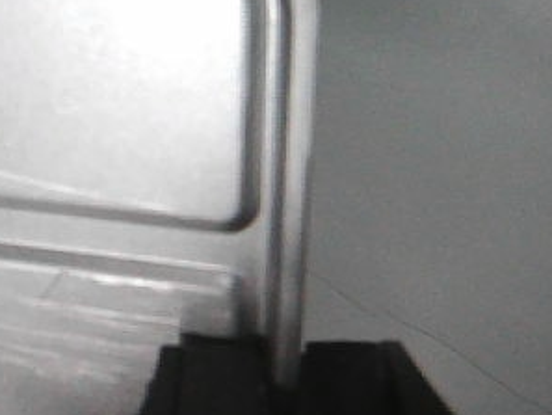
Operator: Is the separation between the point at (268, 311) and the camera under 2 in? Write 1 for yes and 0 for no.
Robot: 0
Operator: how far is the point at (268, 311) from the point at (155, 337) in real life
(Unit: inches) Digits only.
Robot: 0.6
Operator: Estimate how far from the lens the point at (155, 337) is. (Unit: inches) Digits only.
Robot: 4.7
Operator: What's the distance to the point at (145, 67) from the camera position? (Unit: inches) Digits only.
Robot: 4.5
